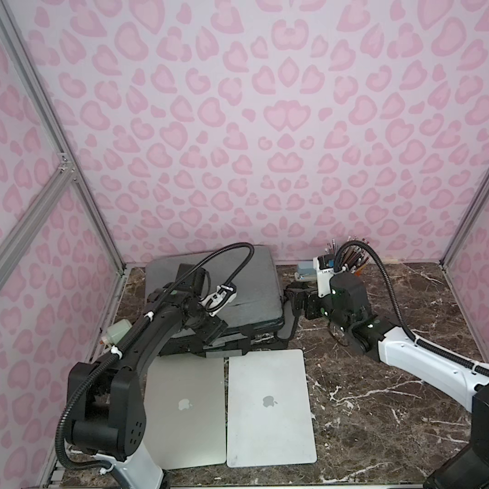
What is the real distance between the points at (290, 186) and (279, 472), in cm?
78.6
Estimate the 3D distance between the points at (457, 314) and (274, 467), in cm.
74.0
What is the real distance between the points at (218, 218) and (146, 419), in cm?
64.6
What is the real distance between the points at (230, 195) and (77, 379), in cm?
75.5
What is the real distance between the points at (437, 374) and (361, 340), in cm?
14.4
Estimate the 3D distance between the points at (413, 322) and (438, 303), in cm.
12.3
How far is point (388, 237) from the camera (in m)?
1.189
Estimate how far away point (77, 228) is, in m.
1.025
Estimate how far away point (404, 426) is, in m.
0.867
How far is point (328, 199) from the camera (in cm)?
108.0
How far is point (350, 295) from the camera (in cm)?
63.6
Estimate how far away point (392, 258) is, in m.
1.273
